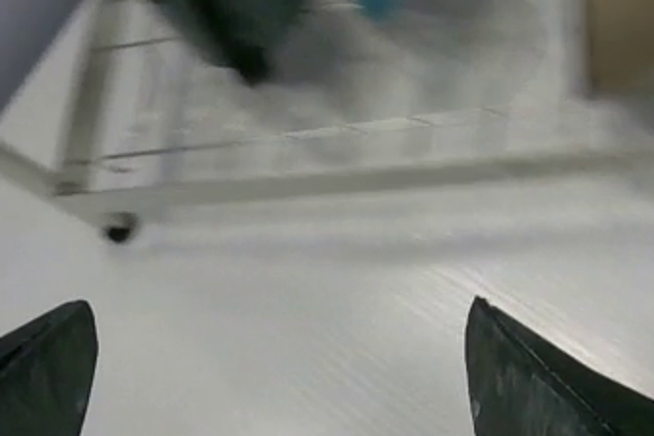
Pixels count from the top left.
The dish rack at x=444, y=175 is how far from the camera (inches)? Round it. Tell me briefly.
Its depth is about 16 in.
What side-to-side motion aligns the claw with the dish rack at x=444, y=175 (inches)? Round it. Tell me briefly.
Roughly 3 in to the right for the dish rack at x=444, y=175.
